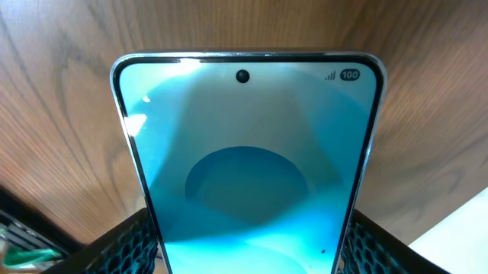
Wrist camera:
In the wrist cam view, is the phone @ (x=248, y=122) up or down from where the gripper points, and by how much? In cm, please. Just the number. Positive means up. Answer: +4.5
